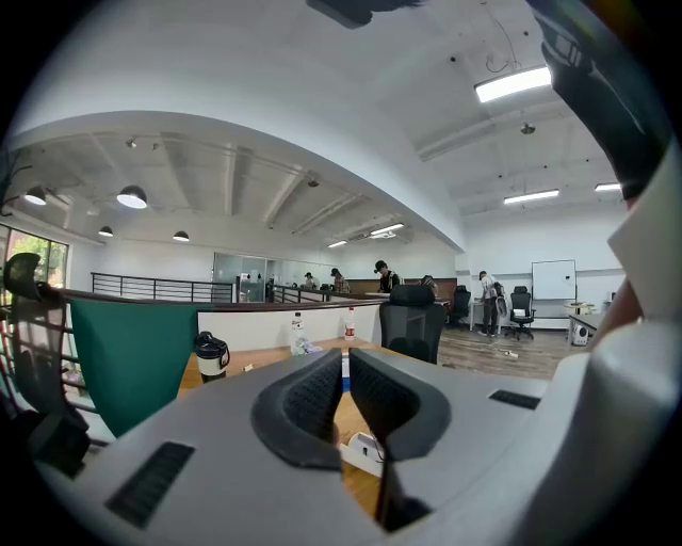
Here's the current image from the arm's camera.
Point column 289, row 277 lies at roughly 4.68m from the camera.
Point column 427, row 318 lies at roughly 1.09m from the camera.
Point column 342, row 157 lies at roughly 1.18m from the camera.
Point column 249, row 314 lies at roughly 0.74m from the camera.
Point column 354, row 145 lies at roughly 1.28m from the camera.
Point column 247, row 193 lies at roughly 3.59m from the camera.
